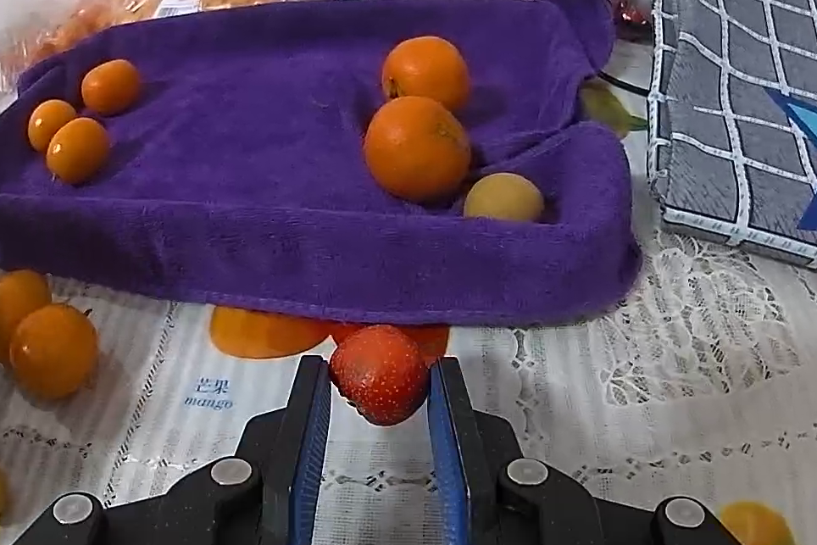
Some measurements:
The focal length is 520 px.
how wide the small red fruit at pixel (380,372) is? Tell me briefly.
Close to 2.2cm.

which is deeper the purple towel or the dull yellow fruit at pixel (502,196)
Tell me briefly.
Probably the purple towel.

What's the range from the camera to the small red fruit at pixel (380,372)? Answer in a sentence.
The small red fruit at pixel (380,372) sits about 11.1cm away.

